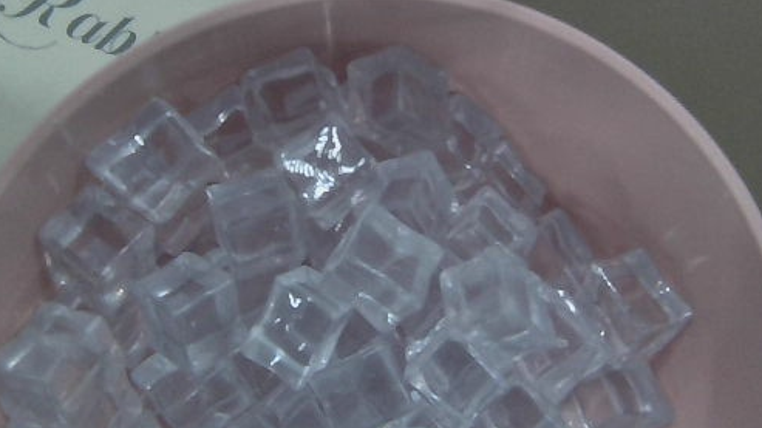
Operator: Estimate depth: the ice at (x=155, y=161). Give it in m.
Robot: By my estimate, the ice at (x=155, y=161) is 0.183 meters from the camera.
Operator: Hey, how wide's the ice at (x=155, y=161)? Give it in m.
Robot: To fit around the ice at (x=155, y=161), the fingers should spread 0.024 meters.
